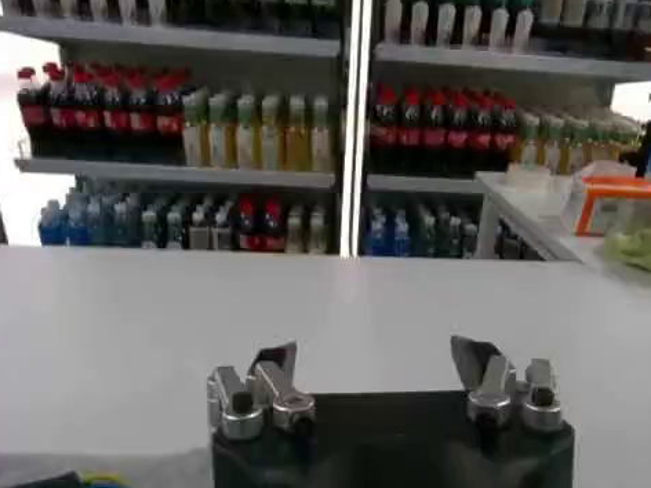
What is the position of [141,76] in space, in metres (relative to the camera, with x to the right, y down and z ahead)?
(-0.524, -0.479, 1.365)

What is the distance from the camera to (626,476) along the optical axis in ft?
0.968

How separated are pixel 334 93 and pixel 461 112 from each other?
50.3 cm

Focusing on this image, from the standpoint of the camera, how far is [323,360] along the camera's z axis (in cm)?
41.4

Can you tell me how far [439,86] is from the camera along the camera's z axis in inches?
60.33

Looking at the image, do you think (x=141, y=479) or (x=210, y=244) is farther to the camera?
(x=210, y=244)

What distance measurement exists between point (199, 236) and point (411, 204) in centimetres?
69.6

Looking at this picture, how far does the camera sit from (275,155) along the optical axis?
134.0 cm

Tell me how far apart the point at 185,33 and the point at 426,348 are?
1.123 meters

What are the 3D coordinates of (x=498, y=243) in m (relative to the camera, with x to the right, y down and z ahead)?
(0.556, -0.002, 1.421)

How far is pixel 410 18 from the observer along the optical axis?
4.093ft

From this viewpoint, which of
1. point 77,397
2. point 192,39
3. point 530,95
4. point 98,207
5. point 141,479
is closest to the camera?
point 141,479

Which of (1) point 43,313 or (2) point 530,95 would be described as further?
(2) point 530,95

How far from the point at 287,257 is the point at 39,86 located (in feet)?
3.680

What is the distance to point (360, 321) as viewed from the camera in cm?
47.7

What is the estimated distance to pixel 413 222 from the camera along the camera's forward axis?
4.836 ft

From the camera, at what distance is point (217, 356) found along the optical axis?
1.366 ft

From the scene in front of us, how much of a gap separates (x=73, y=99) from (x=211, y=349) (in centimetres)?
116.3

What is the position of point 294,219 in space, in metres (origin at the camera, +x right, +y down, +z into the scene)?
(-0.091, -0.073, 1.411)

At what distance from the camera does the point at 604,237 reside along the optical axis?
756 millimetres

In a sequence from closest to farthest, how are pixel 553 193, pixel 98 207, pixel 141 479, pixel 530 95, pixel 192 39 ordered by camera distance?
pixel 141 479
pixel 553 193
pixel 192 39
pixel 98 207
pixel 530 95

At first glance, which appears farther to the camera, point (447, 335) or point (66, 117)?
point (66, 117)

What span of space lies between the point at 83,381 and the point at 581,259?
0.655 metres
